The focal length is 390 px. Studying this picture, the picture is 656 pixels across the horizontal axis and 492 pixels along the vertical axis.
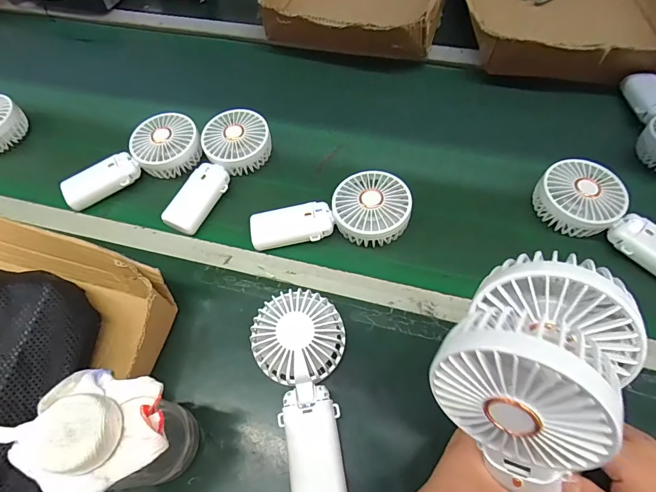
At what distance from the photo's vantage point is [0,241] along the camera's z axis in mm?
434

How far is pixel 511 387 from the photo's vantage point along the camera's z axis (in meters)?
0.195

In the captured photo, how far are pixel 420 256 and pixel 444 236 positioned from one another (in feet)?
0.127

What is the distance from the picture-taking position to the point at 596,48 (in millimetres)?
527

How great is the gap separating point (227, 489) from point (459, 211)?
378 millimetres

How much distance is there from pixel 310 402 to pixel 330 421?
0.023 meters

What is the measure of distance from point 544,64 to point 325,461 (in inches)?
23.03

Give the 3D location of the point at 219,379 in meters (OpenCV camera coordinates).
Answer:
(-0.105, 0.130, 0.374)

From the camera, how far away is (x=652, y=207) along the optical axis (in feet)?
1.576

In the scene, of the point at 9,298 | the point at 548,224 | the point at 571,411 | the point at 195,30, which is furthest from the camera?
the point at 195,30

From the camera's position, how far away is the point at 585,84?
0.573m

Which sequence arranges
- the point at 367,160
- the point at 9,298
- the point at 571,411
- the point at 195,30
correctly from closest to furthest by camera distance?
the point at 571,411 → the point at 9,298 → the point at 367,160 → the point at 195,30

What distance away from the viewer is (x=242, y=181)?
20.01 inches

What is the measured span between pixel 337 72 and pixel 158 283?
1.716 ft

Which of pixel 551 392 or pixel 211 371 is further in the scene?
pixel 211 371

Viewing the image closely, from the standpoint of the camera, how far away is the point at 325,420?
0.330m

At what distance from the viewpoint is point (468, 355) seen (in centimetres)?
20.1

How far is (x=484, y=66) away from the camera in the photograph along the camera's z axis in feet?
1.923

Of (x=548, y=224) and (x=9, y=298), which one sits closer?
(x=9, y=298)

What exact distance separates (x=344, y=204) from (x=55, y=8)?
0.716 meters

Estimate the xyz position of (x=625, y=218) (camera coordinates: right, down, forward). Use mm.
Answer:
(322, -30, 431)

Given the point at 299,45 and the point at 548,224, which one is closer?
the point at 548,224

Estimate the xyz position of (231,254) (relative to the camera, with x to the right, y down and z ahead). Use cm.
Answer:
(-11.3, 1.0, 44.9)
